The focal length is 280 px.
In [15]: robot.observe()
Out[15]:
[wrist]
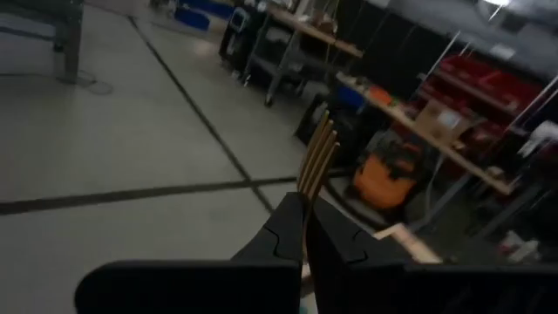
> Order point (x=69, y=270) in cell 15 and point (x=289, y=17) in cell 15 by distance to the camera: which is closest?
point (x=69, y=270) in cell 15
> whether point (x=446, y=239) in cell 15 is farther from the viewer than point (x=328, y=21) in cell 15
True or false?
false
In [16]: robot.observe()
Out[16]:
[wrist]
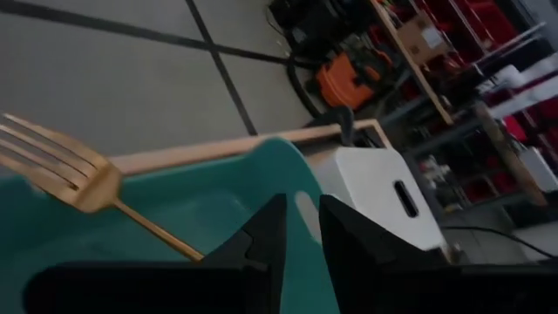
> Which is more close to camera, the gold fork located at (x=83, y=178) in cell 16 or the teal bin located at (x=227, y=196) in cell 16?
the gold fork
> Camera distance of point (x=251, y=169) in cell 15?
2.20 m
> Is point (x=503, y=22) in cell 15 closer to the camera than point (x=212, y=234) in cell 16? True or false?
false
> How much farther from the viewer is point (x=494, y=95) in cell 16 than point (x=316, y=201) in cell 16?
1.69 m
